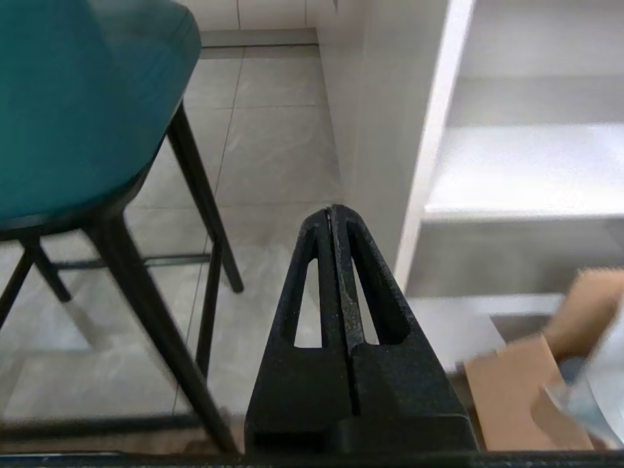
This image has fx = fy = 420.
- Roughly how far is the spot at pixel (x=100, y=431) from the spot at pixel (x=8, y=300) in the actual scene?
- Around 11.8 inches, point to point.
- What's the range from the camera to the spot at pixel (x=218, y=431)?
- Estimated at 24.5 inches.
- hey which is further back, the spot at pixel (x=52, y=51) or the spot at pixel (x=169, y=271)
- The spot at pixel (x=169, y=271), it's more distant.
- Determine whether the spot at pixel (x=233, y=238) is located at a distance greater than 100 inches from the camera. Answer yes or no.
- No
